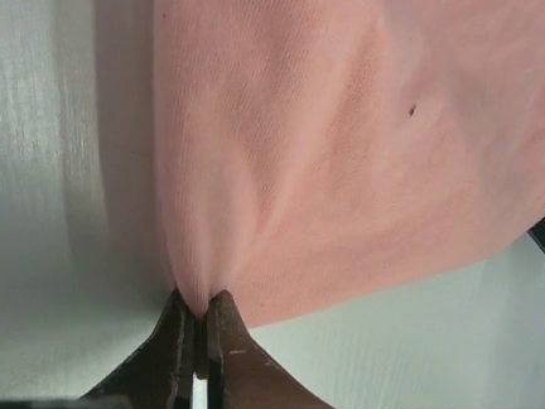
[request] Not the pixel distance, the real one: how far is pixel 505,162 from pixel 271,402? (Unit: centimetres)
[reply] 15.9cm
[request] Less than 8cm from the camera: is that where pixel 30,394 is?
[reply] no
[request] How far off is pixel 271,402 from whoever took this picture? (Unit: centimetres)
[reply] 7.6cm
